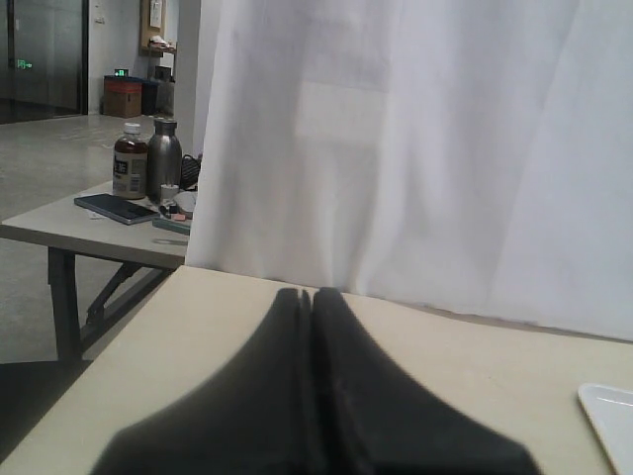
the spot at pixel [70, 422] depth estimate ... 41.1 centimeters
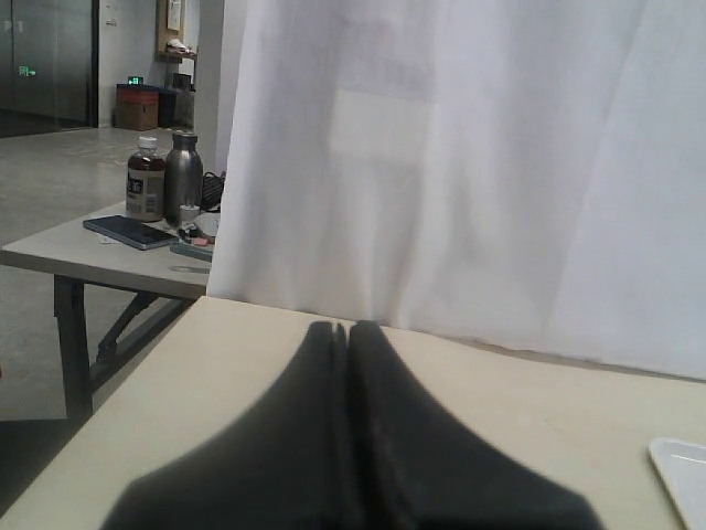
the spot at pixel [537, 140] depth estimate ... 62.1 centimeters
